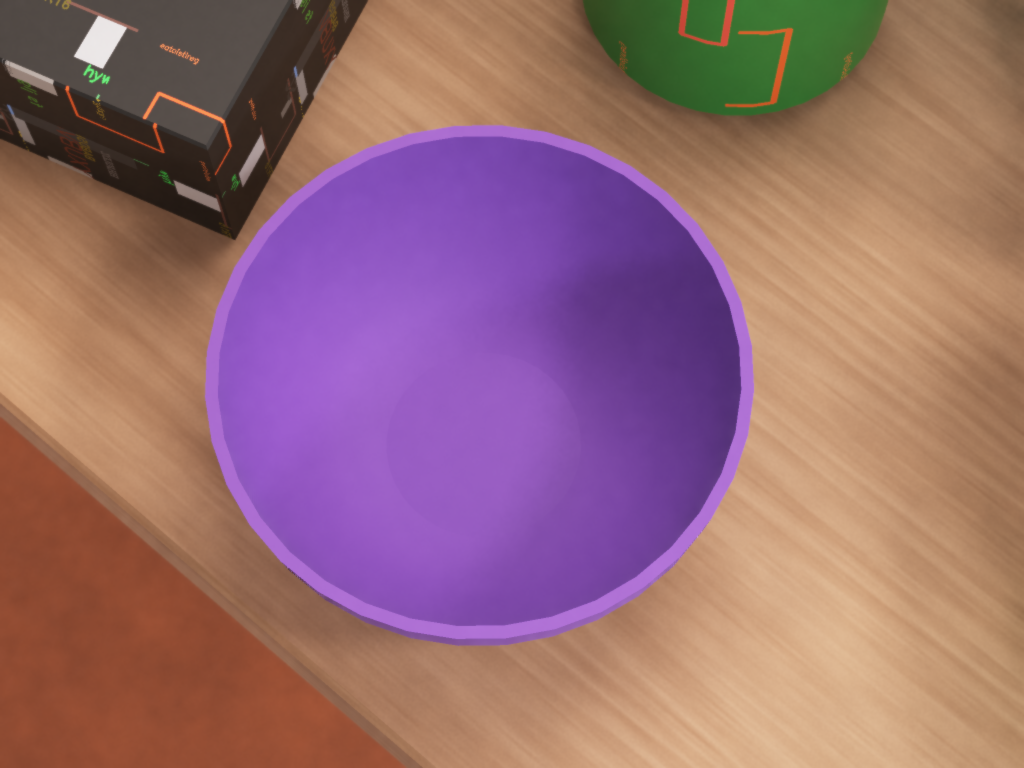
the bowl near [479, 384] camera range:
0.58 m.
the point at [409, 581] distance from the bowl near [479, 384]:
0.06 m.
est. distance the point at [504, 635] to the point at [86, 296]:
0.17 m.
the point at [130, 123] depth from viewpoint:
0.55 m.
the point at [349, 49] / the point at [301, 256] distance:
0.09 m.
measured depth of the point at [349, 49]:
0.62 m.
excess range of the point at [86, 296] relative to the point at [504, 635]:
0.09 m.
